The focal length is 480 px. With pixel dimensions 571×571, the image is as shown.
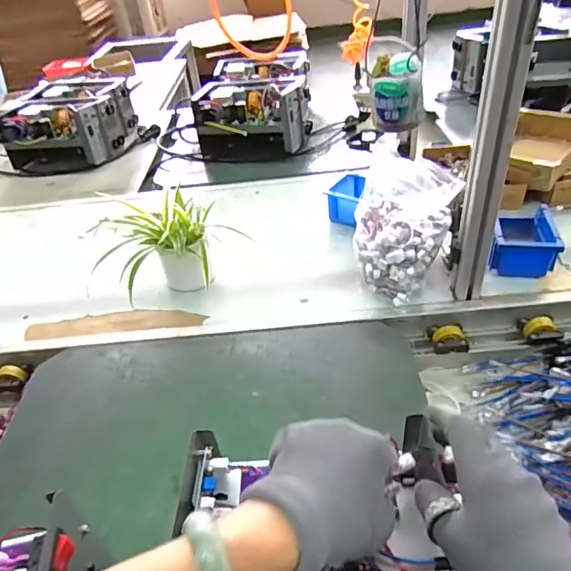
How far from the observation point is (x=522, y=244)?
2.568 feet

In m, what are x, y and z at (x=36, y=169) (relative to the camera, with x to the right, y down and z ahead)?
(-0.752, -0.351, 1.439)

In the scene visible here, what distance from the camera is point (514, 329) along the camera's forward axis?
78.6cm

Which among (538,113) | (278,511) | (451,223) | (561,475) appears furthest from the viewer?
(538,113)

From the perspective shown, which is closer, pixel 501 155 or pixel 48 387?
pixel 501 155

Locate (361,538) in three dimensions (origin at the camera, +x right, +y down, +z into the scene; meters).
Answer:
(0.046, 0.153, 0.288)

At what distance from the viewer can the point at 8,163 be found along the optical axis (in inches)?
55.92

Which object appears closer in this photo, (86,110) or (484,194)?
(484,194)

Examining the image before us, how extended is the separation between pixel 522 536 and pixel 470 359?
0.537 m

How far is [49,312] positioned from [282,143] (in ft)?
2.312

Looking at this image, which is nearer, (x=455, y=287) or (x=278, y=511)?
(x=278, y=511)

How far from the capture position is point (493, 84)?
1.917 ft

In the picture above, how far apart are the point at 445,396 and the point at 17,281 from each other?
867mm

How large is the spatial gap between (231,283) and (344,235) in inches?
10.69

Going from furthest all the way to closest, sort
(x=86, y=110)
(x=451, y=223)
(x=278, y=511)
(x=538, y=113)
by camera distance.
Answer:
(x=86, y=110)
(x=538, y=113)
(x=451, y=223)
(x=278, y=511)

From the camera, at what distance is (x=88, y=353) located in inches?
30.86

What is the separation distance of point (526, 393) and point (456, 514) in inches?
18.05

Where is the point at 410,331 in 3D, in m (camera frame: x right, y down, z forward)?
(0.211, 0.078, 0.808)

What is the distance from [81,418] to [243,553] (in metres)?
0.497

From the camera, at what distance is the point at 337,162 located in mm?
1264

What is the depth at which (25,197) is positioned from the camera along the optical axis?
135.1 centimetres

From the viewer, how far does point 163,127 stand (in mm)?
1644

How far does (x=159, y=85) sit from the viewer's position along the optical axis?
6.243ft
